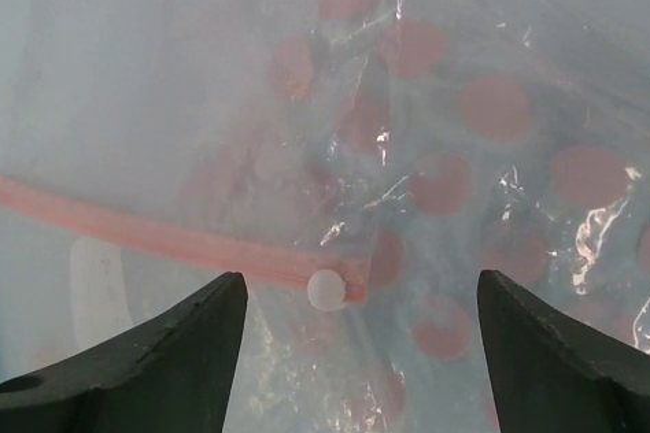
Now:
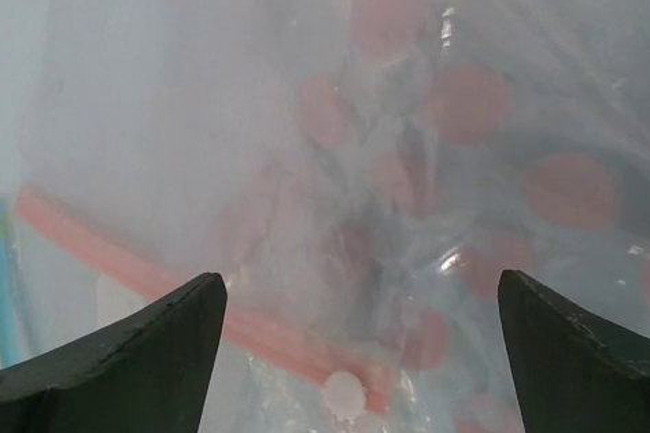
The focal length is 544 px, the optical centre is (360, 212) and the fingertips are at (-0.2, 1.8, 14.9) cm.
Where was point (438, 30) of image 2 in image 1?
out of view
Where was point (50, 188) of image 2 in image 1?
[26, 168]
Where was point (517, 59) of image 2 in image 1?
[453, 17]
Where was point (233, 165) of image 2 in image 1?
[214, 121]
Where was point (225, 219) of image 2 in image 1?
[204, 169]
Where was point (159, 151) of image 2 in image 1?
[141, 119]
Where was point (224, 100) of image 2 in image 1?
[204, 70]
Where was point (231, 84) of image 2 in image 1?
[211, 55]
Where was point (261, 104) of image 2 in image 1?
[238, 69]
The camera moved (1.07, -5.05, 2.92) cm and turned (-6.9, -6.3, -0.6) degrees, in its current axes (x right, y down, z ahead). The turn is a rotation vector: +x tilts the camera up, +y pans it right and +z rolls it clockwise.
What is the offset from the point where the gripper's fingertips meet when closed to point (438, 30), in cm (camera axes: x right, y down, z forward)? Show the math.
Same point in image 1: out of view, so can't triangulate
Depth ≈ 17.0 cm
Right of the camera = (x − centre x) × depth / focal length = (438 − 360) × 17.0 / 544 = 2.4 cm
Down from the camera = (y − centre y) × depth / focal length = (30 − 212) × 17.0 / 544 = -5.7 cm
Offset = (right, down, depth) − fingertips = (2.4, -5.7, 17.0) − (-0.2, 1.8, 14.9) = (2.6, -7.5, 2.1) cm
Between the fingers? no
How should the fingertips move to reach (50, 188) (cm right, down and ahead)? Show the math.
Same point in image 1: (26, 168)
Lens distortion: small
With the camera's turn undone = (26, 168) rotated by (6.9, 6.3, 0.6) degrees = (100, 103)
Shift in y = 103 − 188 = -85 px
Pixels from centre = 103 − 212 = -109 px
Depth = (focal length × move down − pixels from centre × move ahead) / shift = (544 × (-5.05) − (-109) × 2.92) / (-85) = (-2747.2 − (-318.28)) / (-85) = -2428.92 / (-85) = 28.6 cm
Right of the camera = (x − centre x) × depth / focal length = (50 − 360) × 28.6 / 544 = -16.3 cm
Down from the camera = (y − centre y) × depth / focal length = (188 − 212) × 28.6 / 544 = -1.3 cm
Offset = (right, down, depth) − fingertips = (-16.3, -1.3, 28.6) − (-0.2, 1.8, 14.9) = (-16.1, -3.1, 13.7) cm
Between the fingers? no
